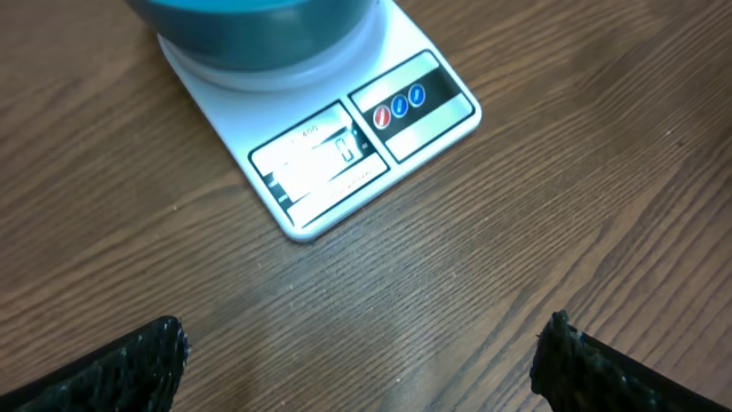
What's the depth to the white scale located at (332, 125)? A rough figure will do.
23 cm
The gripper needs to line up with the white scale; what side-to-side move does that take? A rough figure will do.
left: 2 cm
